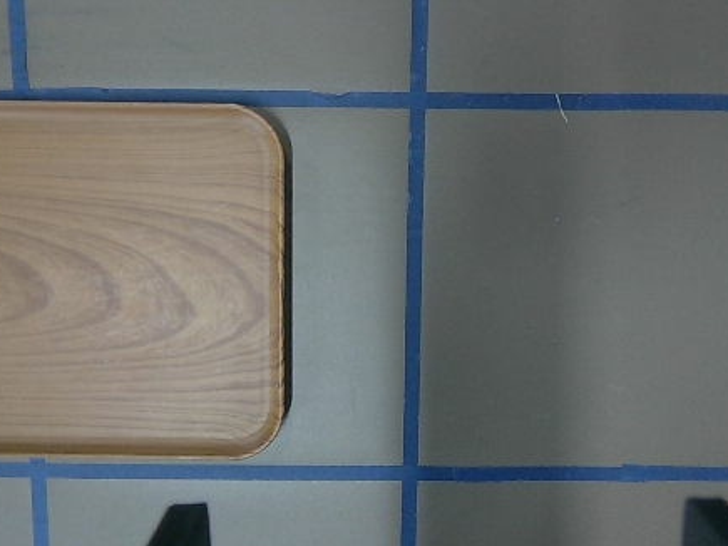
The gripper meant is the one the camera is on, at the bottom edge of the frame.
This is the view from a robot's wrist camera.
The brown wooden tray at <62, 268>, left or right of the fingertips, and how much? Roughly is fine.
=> Left by 22 centimeters.
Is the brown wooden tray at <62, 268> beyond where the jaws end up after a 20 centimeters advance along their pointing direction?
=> Yes.
